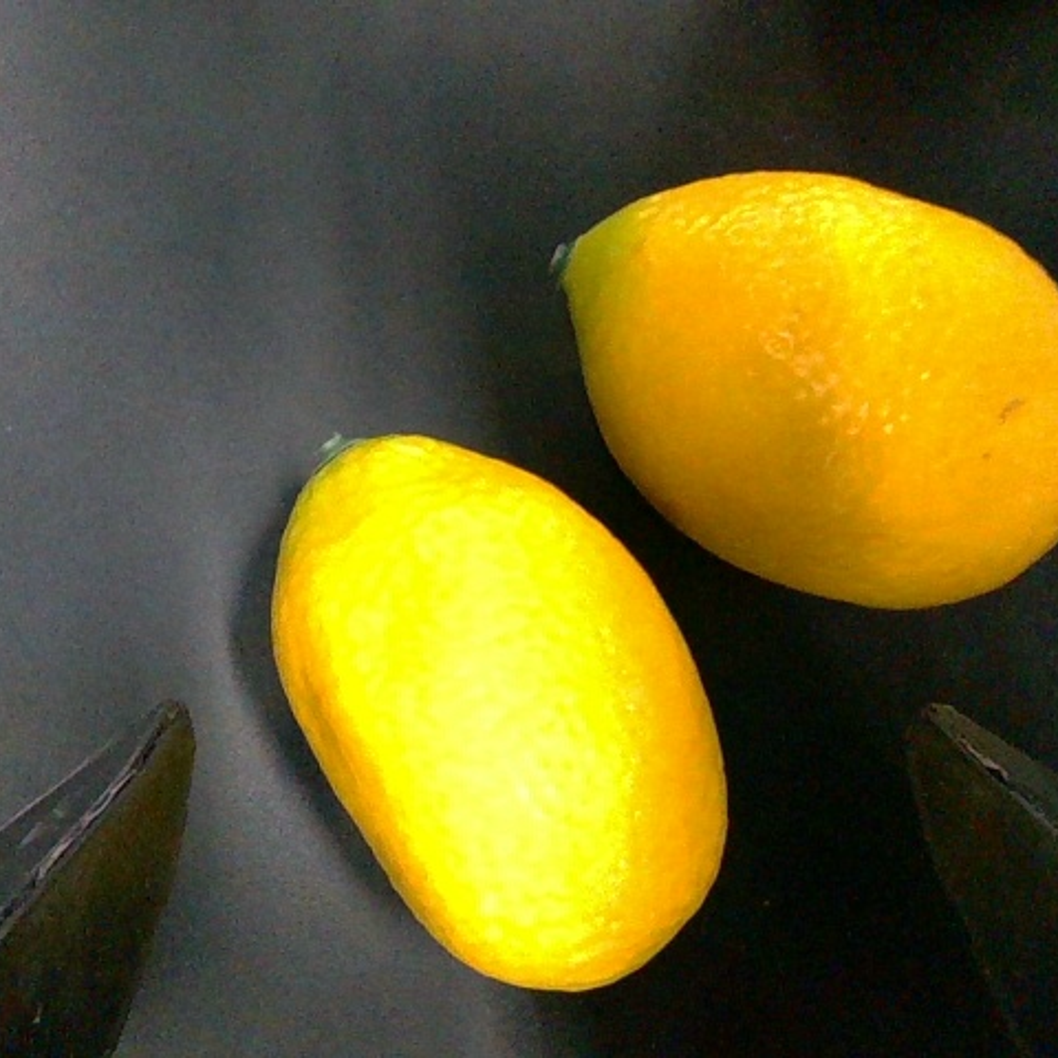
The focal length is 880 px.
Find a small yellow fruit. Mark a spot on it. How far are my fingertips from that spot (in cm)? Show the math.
Where the fingertips would meet: at (540, 736), depth ~ 10.0 cm
Small yellow fruit: at (488, 673), depth ~ 10.6 cm
Forward = object depth - fingertip depth = 10.6 - 10.0 = 0.6 cm
Right of the fingertips ~ -0.6 cm
Down from the fingertips ~ -0.6 cm
Distance = sqrt(forward**2 + right**2 + down**2) = sqrt(0.6**2 + (-0.6)**2 + (-0.6)**2) = 1.0 cm
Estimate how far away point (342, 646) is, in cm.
11.1
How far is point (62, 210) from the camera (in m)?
0.161
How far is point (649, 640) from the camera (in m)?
0.119
